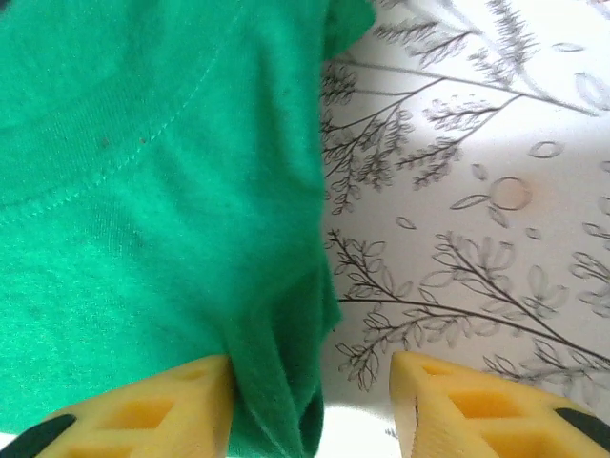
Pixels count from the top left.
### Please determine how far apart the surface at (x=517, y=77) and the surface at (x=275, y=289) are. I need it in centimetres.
8.5

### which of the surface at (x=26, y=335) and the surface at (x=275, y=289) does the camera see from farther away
surface at (x=26, y=335)

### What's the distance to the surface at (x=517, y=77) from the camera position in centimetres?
9.7

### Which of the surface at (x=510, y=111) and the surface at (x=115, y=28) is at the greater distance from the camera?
surface at (x=115, y=28)

